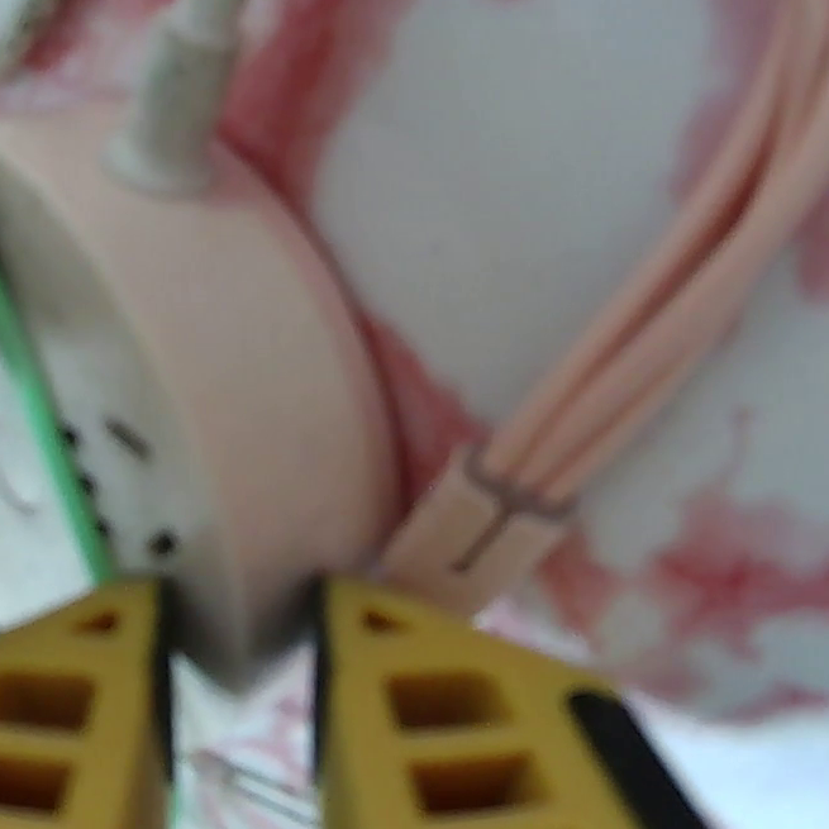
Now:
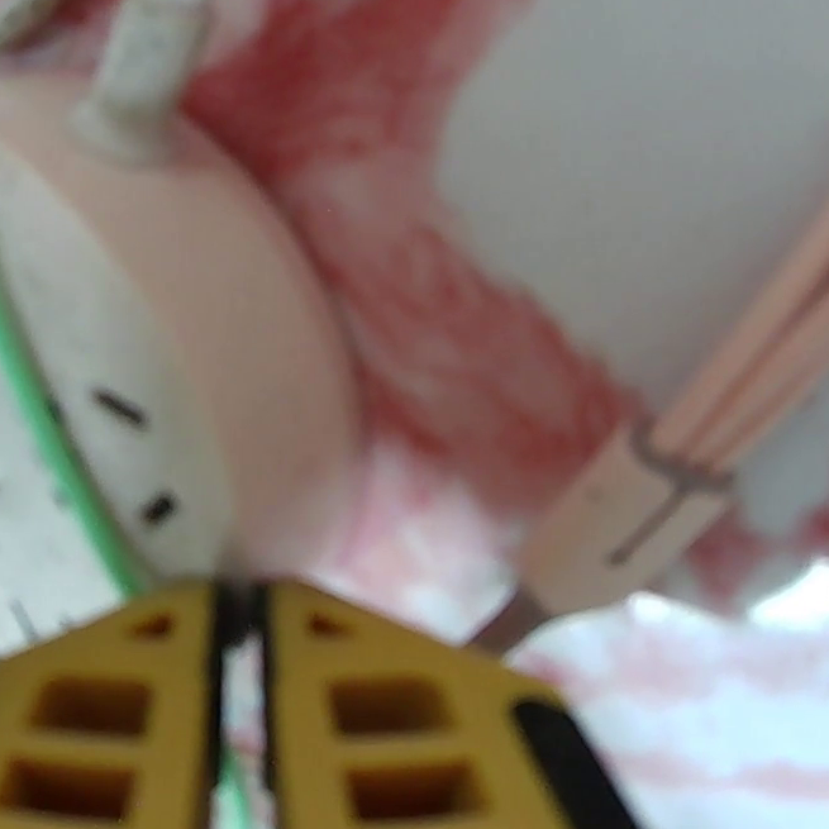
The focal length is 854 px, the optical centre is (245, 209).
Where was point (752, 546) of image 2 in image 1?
[603, 578]
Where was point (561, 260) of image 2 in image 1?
[417, 296]
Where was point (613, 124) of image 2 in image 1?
[457, 174]
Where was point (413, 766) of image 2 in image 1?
on the gripper
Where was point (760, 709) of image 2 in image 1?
hidden
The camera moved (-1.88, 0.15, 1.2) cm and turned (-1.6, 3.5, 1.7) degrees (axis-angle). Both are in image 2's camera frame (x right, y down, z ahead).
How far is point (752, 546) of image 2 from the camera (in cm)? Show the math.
Match in image 1: (603, 578)
Lens distortion: too large to triangulate
Depth by eye ~ 7.3 cm
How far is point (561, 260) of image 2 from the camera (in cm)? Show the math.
Match in image 1: (417, 296)
Lens distortion: too large to triangulate
Depth by eye ~ 8.3 cm
